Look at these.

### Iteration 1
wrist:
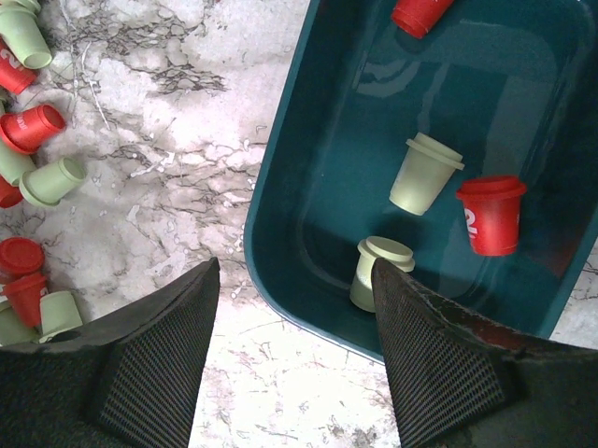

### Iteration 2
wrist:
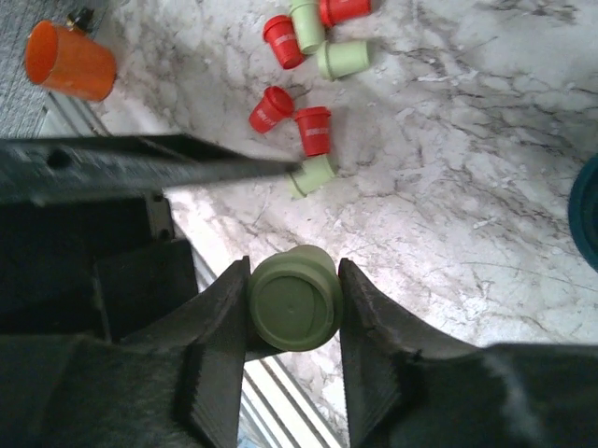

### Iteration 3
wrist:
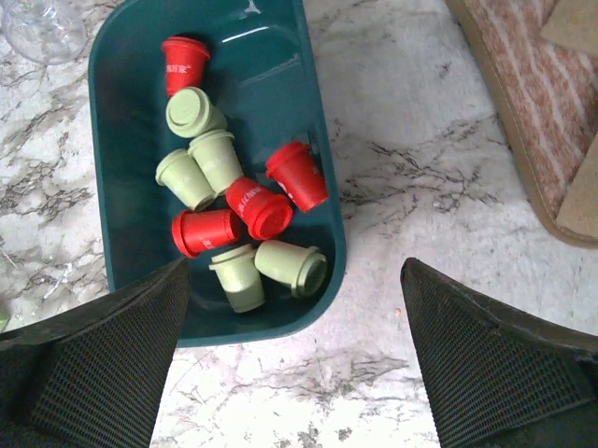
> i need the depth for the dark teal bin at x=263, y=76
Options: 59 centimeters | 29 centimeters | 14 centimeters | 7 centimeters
29 centimeters
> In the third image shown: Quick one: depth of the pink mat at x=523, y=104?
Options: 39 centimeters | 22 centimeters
22 centimeters
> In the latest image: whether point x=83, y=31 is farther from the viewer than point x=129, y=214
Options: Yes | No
Yes
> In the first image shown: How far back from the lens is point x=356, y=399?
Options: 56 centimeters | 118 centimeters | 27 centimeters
27 centimeters
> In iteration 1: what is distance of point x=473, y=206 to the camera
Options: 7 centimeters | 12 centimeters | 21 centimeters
21 centimeters
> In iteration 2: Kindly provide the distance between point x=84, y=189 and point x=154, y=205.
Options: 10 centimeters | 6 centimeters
6 centimeters
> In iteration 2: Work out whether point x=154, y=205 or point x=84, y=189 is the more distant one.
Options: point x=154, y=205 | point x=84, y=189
point x=154, y=205
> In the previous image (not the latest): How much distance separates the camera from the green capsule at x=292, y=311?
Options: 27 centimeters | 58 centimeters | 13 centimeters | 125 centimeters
13 centimeters
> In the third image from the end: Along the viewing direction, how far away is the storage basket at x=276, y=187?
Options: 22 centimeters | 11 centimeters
22 centimeters
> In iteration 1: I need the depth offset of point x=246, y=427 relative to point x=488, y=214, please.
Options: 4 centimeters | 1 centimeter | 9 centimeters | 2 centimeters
9 centimeters
